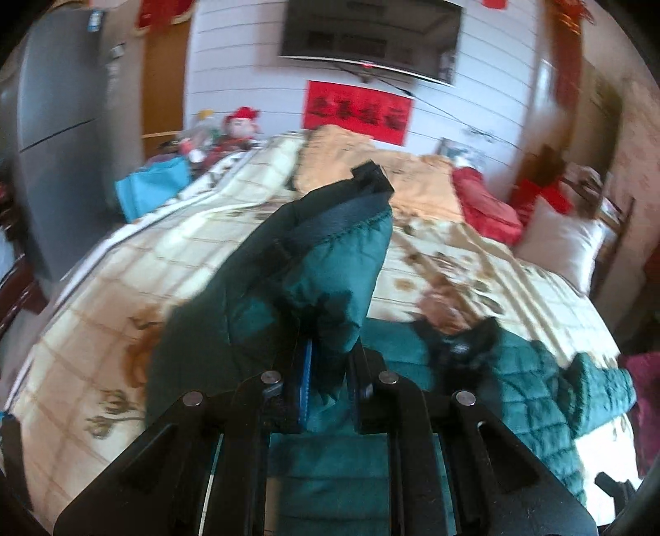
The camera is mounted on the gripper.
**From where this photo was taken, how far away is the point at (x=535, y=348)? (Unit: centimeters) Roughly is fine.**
Roughly 32 centimeters from the viewpoint.

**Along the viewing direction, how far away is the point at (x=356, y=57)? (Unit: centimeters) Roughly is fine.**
That's 75 centimeters.

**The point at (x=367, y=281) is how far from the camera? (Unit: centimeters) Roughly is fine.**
10 centimeters.

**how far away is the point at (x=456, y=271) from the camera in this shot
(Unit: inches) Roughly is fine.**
Around 22 inches.

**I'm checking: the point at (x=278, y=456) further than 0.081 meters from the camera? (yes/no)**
yes

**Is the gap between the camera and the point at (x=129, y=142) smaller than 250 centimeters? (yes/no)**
yes

